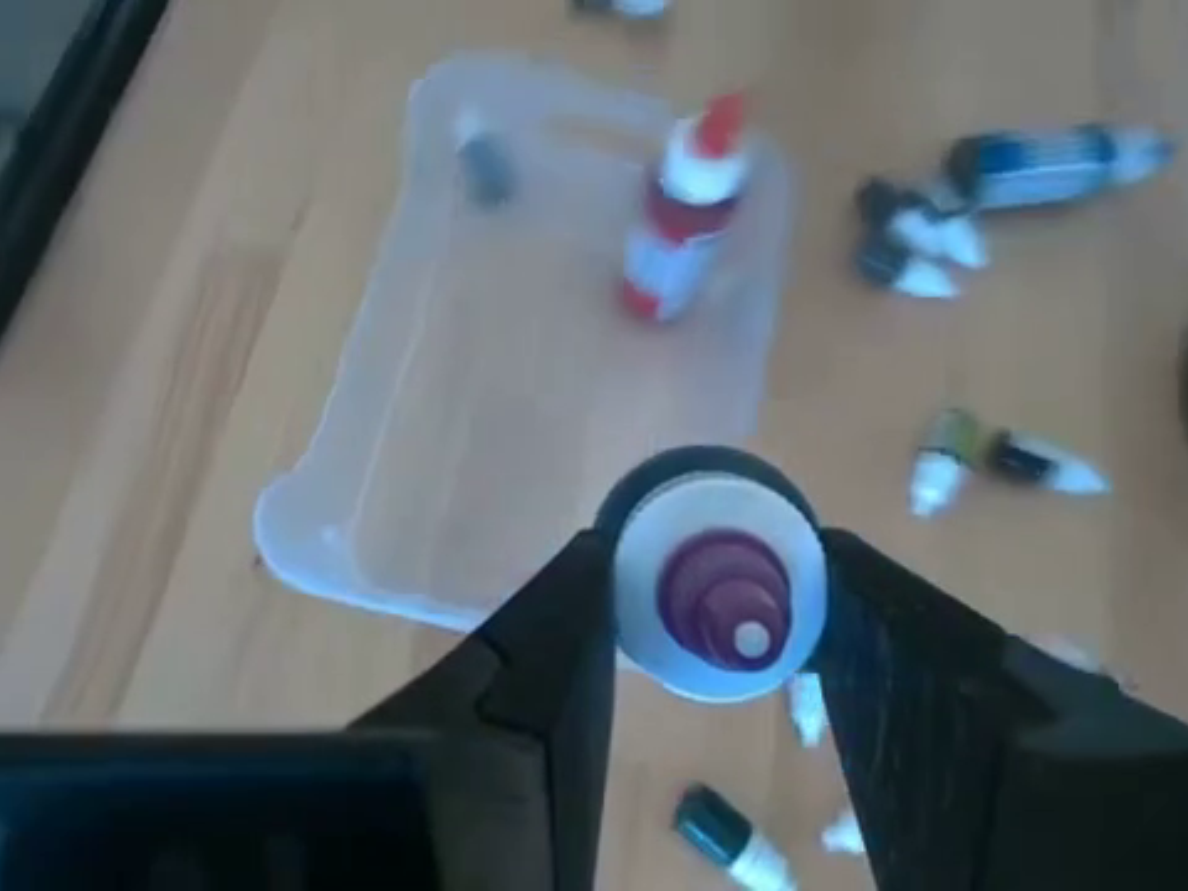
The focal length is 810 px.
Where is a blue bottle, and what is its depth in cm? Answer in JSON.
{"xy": [1006, 169], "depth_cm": 37.1}
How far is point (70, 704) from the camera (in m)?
0.28
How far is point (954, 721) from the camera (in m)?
0.06
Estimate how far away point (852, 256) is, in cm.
38.0
